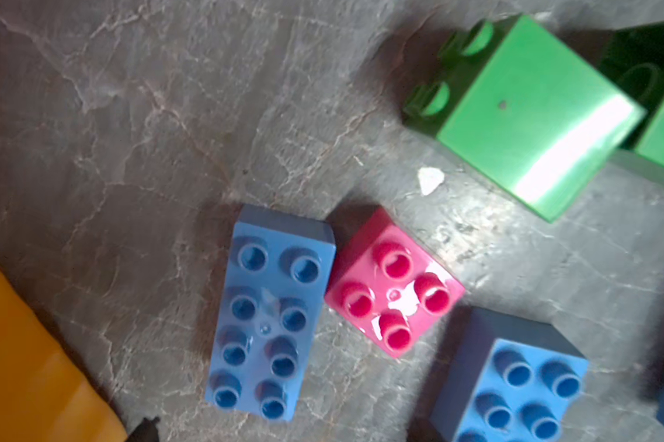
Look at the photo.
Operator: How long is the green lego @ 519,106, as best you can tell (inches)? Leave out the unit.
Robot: 1.9
